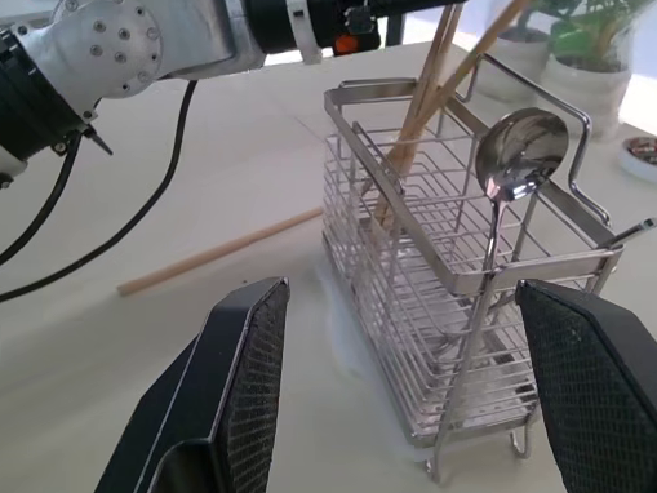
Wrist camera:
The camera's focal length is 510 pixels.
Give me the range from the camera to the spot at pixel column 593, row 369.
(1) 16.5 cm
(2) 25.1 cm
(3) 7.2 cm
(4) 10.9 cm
3
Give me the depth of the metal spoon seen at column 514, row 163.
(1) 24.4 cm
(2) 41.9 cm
1
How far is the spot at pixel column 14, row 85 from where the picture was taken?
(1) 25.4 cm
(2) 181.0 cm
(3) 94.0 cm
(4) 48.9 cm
1
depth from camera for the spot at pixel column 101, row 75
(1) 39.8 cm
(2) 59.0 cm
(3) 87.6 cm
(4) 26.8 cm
4
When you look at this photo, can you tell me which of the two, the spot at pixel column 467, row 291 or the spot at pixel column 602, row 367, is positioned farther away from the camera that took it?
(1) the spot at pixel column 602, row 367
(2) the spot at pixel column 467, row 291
2
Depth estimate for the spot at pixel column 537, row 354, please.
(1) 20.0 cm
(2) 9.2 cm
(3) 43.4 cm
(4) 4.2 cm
2
